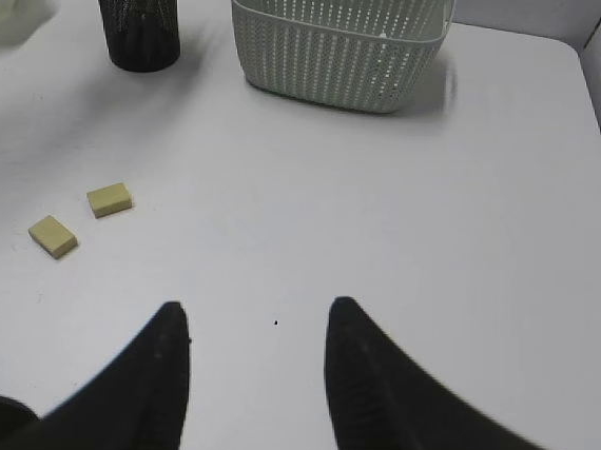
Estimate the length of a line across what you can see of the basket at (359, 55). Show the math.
Actual size ≈ 18.0 cm
Edges: (238, 56), (433, 56)
Size in the image = 433 - 238 = 195 px
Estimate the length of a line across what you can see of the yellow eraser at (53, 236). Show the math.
Actual size ≈ 2.1 cm
Edges: (43, 247), (64, 226)
Size in the image = √((64 - 43)² + (247 - 226)²) = 30 px
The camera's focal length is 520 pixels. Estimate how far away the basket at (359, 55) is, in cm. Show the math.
Depth = focal length × actual size / size in the image = 520 × 18.0 / 195 = 48.0 cm
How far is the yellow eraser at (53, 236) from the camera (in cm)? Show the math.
Depth = focal length × actual size / size in the image = 520 × 2.1 / 30 = 36.4 cm
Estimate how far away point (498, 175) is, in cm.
46.7
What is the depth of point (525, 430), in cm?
32.7
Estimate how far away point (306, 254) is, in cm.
40.2
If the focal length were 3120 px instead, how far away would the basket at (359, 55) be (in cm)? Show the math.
Depth = focal length × actual size / size in the image = 3120 × 18.0 / 195 = 288.0 cm
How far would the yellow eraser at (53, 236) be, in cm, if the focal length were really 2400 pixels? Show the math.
Depth = focal length × actual size / size in the image = 2400 × 2.1 / 30 = 168.0 cm
